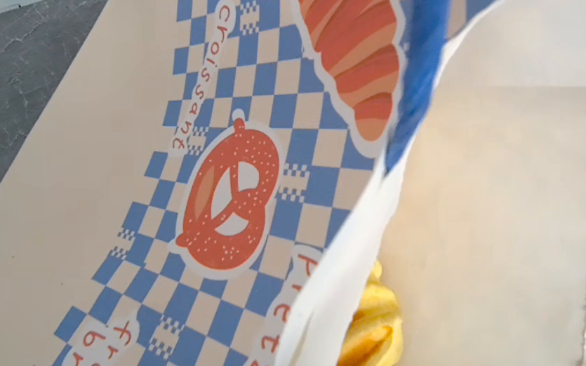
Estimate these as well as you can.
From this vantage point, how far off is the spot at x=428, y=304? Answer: 26 cm
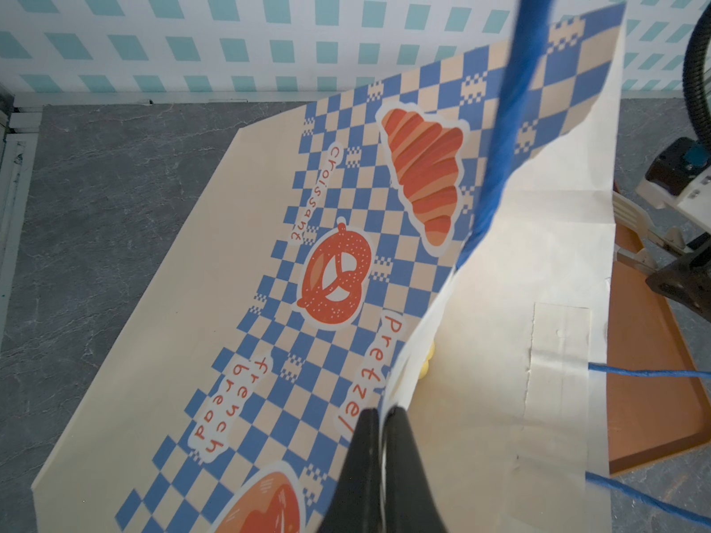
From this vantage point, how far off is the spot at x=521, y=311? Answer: 23 cm
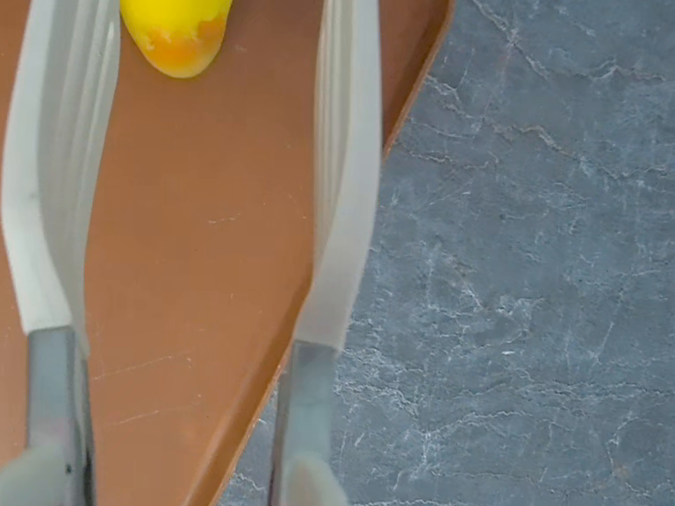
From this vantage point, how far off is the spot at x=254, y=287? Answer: 28 cm
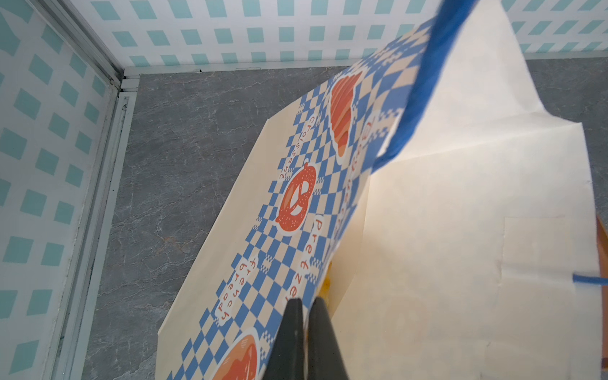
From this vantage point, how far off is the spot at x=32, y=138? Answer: 34 cm
